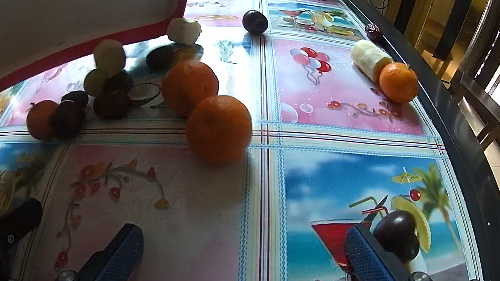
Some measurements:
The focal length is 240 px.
Sweeping upward from the bottom border of the picture, would the big orange at column 398, row 83 be reached after the larger orange at column 219, row 130?
1: no
2: yes
=> 2
Which side of the larger orange at column 219, row 130, right or left from the camera's view, can a gripper come in from sideways with no risk of bumping the big orange at column 398, row 83?
1: right
2: left
=> 2
For someone standing across from the camera and looking straight back at it, is the big orange at column 398, row 83 to the right or left of the larger orange at column 219, row 130?
1: right
2: left
=> 2
